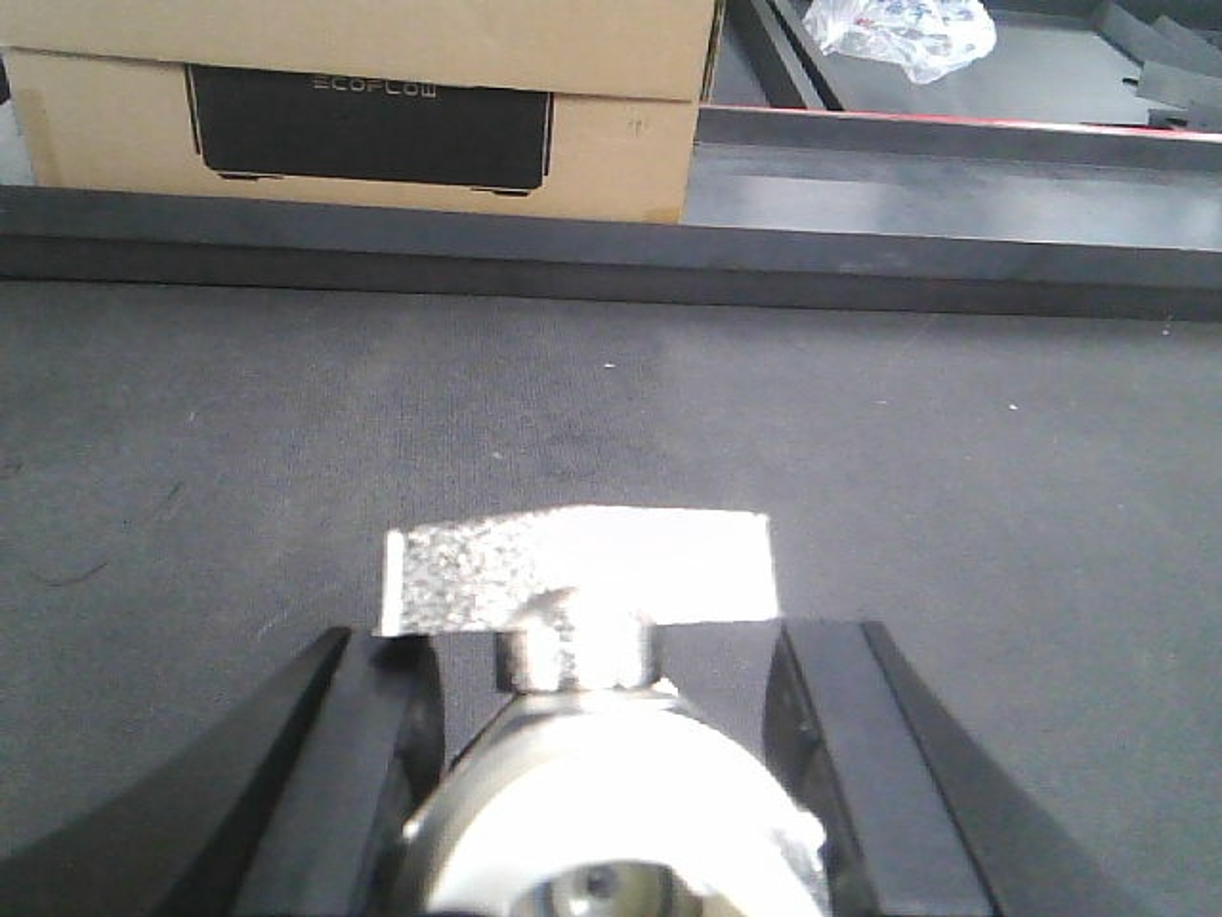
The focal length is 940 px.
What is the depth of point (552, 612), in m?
0.099
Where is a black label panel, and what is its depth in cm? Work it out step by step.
Location: (361, 86)
Opposite edges: (192, 119), (548, 144)
Apparent size = √((548 - 192)² + (144 - 119)²) = 357 px
Real size ≈ 25.0 cm
Distance = focal length × real size / apparent size = 940 × 25.0 / 357 = 65.8 cm
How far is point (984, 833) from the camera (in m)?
0.078
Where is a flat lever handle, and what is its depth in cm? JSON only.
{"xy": [577, 554], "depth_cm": 10.5}
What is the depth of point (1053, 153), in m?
1.074
